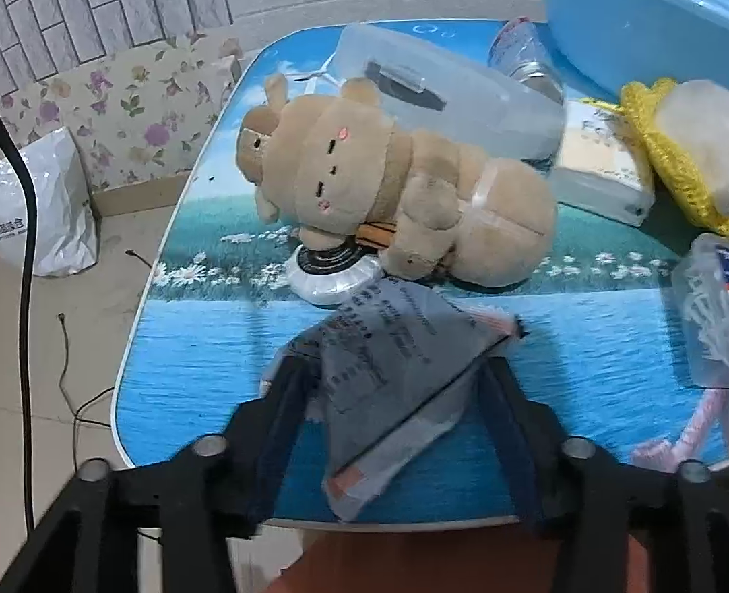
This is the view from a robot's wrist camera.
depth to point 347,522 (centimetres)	11.1
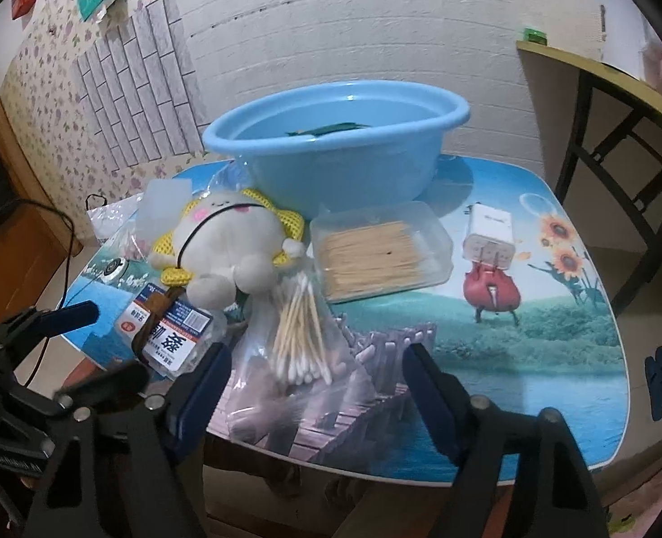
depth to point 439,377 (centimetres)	8.4
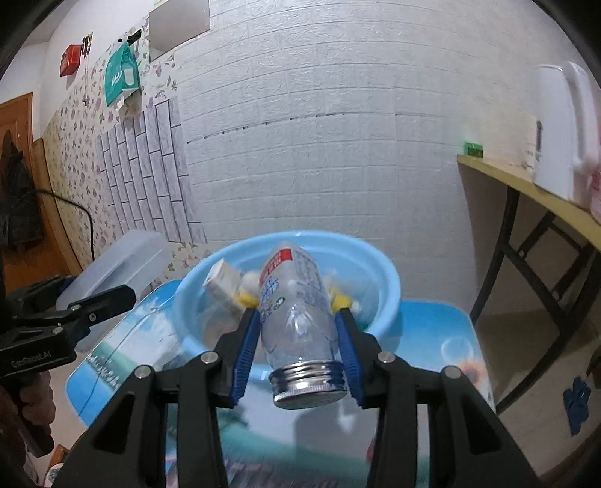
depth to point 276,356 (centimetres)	9.3
